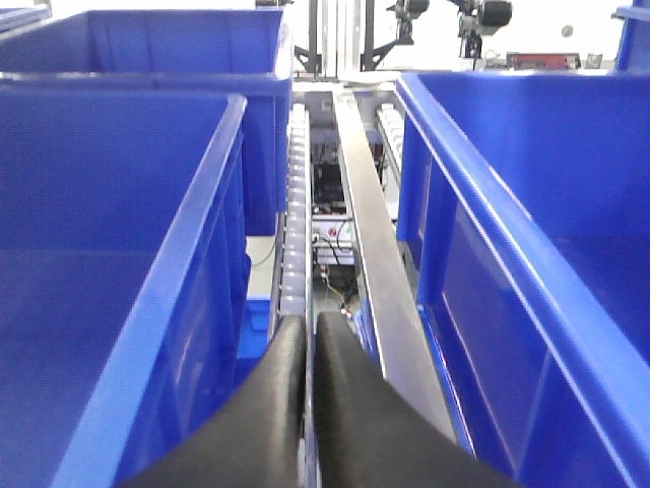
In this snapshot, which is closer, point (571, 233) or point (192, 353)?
point (192, 353)

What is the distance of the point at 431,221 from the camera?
0.381 m

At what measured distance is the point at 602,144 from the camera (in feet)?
1.584

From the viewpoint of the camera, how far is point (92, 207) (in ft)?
1.536

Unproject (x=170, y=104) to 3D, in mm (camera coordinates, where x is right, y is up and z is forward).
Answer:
(-118, 100, 422)

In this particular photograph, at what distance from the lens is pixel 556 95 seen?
0.459 metres

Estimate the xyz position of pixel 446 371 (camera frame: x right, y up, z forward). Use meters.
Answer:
(0.096, -0.106, 0.359)

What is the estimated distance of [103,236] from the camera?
48.3 cm

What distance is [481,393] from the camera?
0.972 ft

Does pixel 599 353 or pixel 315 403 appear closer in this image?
pixel 315 403

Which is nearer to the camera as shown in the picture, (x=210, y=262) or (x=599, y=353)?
(x=599, y=353)

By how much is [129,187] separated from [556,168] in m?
0.408

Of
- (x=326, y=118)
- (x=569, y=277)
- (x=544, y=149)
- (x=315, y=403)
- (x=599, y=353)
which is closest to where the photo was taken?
(x=315, y=403)

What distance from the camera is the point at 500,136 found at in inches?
18.84

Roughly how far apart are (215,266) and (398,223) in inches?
9.35

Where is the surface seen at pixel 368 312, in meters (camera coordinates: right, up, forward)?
(0.045, -0.072, 0.403)

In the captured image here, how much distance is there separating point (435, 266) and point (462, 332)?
75 mm

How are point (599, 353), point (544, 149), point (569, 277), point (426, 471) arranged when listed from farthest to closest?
point (544, 149), point (569, 277), point (599, 353), point (426, 471)

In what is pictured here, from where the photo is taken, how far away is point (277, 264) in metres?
0.516

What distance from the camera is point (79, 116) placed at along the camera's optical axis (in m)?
0.426

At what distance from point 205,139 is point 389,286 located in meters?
0.202

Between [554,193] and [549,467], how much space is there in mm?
361

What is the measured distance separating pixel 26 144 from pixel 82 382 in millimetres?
214
